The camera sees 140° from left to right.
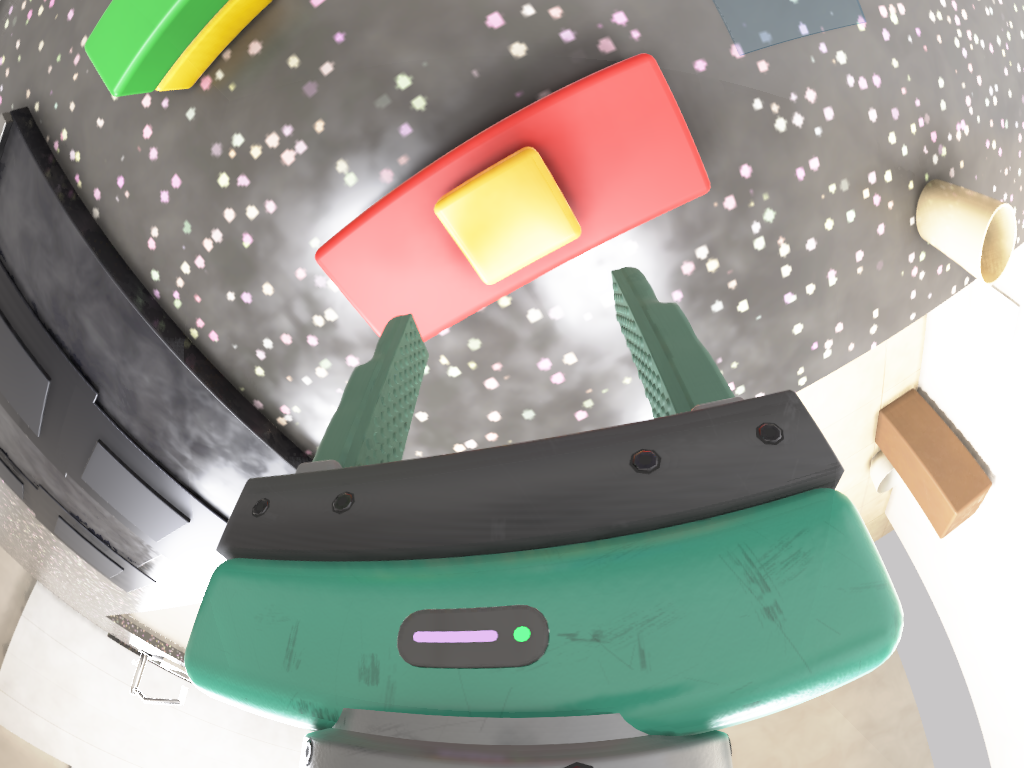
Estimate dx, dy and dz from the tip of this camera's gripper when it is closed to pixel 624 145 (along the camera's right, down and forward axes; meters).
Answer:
(0.049, -0.080, 0.010)

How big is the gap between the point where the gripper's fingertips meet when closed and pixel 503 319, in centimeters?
11.4

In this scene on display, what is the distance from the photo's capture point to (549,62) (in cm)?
17.1

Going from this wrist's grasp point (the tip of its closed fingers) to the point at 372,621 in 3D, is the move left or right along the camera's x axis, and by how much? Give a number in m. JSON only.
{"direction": "left", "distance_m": 0.019}

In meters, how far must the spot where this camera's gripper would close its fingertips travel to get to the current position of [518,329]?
0.118

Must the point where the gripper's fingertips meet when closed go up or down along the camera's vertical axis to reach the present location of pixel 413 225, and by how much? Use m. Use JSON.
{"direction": "up", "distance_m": 0.048}

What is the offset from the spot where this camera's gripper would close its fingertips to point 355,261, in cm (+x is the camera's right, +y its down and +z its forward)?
(-7.8, -3.5, 3.9)

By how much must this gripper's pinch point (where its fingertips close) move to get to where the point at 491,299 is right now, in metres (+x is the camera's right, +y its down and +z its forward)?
(-0.011, -0.017, 0.055)

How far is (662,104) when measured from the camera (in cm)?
14.8

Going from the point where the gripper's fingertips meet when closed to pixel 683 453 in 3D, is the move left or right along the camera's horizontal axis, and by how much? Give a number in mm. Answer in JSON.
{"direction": "right", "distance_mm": 25}

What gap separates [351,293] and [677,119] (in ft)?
0.587

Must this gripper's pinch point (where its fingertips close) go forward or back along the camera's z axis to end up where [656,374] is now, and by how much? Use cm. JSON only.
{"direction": "back", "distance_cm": 5.4}

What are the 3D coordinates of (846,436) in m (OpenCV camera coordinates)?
(1.728, 0.271, 1.666)

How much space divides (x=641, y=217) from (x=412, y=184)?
4.21 inches

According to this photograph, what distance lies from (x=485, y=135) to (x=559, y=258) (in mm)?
68

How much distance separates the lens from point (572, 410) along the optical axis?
310 millimetres

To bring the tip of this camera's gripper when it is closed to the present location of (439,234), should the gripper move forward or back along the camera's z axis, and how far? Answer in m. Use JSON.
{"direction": "forward", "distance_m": 0.034}

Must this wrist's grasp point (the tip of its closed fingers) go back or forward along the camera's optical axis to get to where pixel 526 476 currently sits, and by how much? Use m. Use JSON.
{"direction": "back", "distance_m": 0.088}

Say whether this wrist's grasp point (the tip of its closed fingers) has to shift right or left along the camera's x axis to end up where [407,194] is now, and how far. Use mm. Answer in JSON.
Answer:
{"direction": "left", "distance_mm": 48}

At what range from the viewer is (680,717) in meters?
0.032
